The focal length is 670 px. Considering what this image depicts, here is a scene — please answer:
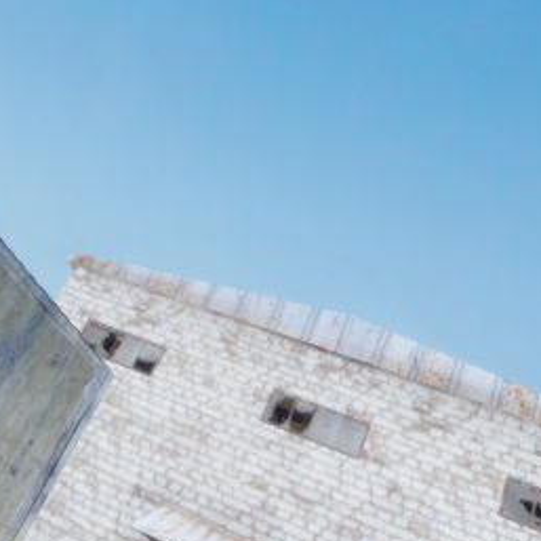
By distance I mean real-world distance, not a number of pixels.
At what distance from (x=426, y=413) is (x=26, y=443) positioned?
1749 centimetres

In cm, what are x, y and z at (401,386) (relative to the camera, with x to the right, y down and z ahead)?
(356, 320, 1941)

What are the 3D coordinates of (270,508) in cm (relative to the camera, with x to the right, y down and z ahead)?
(-8, 618, 1801)

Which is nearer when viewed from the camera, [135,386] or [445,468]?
[445,468]

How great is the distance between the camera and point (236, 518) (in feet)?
58.8

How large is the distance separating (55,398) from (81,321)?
64.1 ft

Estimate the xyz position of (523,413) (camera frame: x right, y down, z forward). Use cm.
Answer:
(651, 370, 1845)

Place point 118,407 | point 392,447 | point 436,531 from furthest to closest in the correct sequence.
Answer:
1. point 118,407
2. point 392,447
3. point 436,531

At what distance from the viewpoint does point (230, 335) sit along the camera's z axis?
67.9 feet

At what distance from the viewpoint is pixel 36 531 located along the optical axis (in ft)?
59.5

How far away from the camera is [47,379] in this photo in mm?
2566

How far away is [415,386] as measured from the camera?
19.4 m

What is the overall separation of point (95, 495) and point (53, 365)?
17.4 m

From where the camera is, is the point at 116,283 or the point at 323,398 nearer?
the point at 323,398

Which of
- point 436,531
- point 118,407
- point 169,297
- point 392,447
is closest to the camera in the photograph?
point 436,531

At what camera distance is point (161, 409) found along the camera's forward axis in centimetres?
1965

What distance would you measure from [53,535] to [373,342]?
33.7 feet

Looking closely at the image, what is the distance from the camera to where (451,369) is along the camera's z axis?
19.2m

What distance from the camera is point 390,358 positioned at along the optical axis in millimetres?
19540

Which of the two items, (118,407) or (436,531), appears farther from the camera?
(118,407)

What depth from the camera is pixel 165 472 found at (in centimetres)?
1869

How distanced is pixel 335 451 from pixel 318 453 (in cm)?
45

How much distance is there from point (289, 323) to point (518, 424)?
6696 mm
